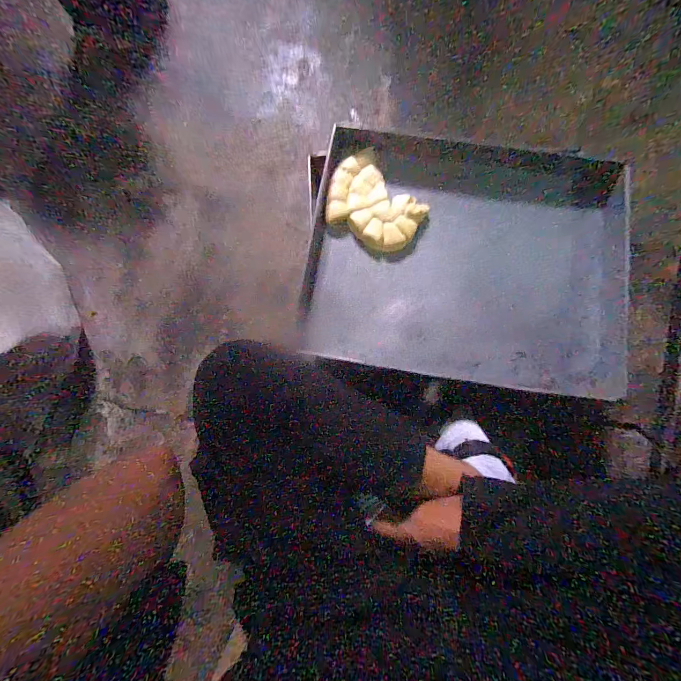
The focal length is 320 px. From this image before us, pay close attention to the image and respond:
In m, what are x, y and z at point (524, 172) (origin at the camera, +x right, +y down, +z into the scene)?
(0.321, -0.293, 0.566)

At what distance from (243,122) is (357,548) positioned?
78.6cm

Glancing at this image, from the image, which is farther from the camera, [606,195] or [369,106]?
[369,106]

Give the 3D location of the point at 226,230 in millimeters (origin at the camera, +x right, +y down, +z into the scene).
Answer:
(-227, -219, 646)

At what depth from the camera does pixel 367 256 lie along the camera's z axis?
57.7cm

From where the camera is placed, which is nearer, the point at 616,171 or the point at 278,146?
the point at 616,171

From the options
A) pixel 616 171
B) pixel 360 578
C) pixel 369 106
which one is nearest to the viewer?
pixel 360 578

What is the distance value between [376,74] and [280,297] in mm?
490

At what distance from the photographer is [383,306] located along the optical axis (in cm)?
57.4

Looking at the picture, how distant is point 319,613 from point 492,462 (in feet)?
1.016

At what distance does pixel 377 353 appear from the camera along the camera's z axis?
56.2 cm

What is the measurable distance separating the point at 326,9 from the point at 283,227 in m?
0.457

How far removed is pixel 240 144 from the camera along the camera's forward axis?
662 mm

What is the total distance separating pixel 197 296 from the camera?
62.4cm

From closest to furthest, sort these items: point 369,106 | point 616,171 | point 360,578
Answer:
point 360,578, point 616,171, point 369,106

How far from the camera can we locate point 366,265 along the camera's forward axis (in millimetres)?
578

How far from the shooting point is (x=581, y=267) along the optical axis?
0.559 meters

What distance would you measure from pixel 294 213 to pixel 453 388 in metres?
0.452

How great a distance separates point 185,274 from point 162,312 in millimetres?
84

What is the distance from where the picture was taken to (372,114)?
65.7 centimetres

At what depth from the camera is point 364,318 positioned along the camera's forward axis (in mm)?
571

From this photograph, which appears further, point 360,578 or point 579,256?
point 579,256

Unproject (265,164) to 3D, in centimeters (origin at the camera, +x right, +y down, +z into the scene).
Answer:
(-15.3, -35.6, 65.8)
